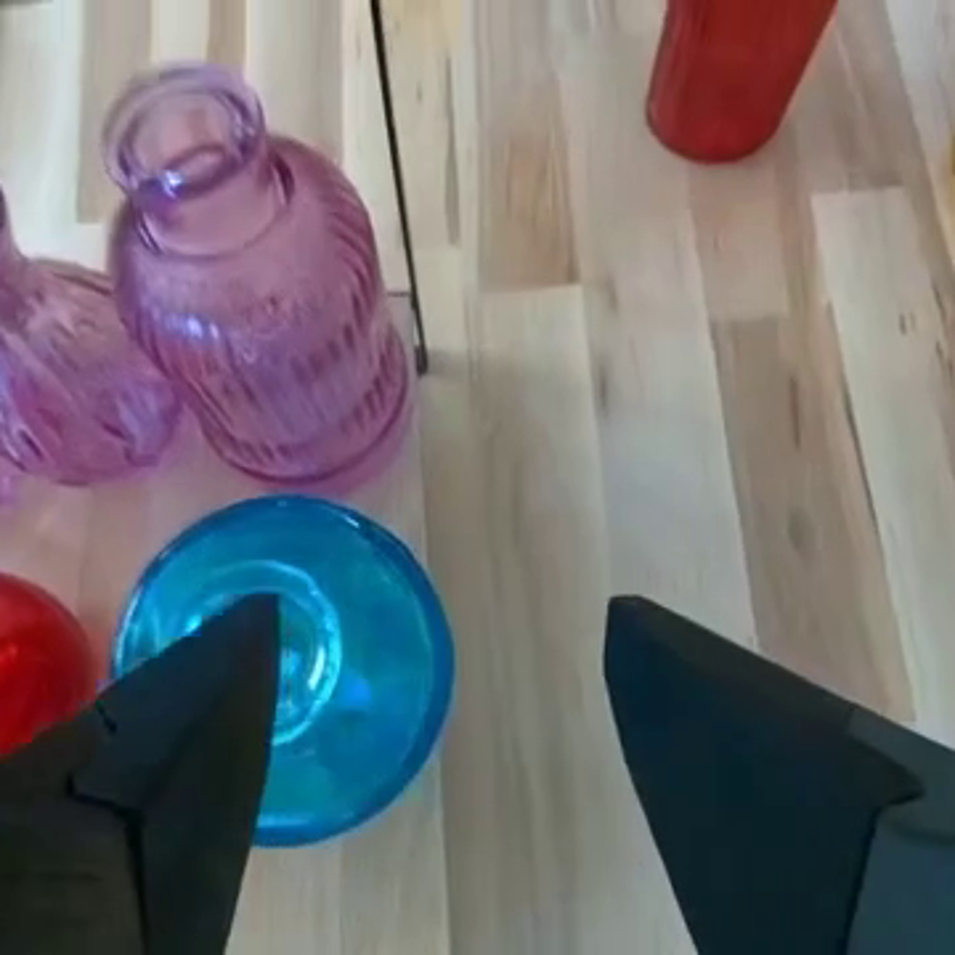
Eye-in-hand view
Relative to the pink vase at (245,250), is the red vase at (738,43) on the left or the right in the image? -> right
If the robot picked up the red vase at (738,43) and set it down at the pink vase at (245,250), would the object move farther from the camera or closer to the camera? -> closer
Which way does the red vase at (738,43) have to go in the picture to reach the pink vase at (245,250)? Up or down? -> down
